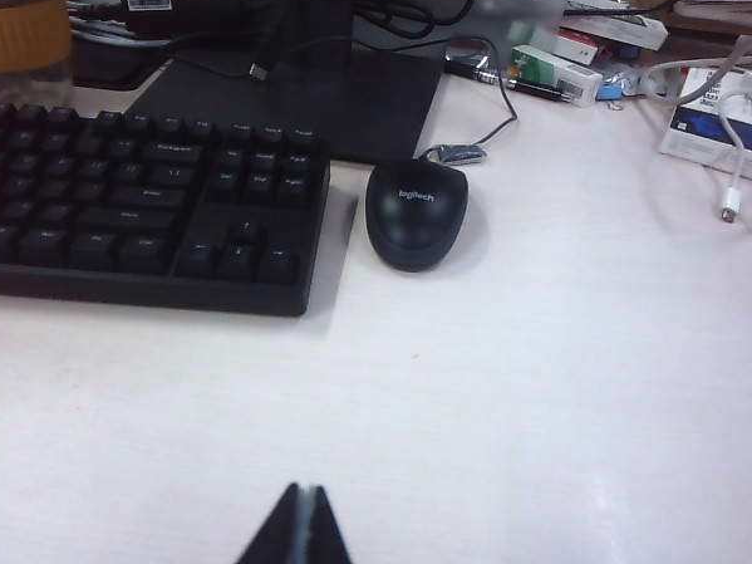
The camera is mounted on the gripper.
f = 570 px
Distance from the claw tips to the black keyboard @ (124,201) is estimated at 0.23 metres.
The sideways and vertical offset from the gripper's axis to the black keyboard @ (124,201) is 0.11 metres left and 0.03 metres down.
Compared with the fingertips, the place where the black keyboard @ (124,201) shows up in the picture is higher.
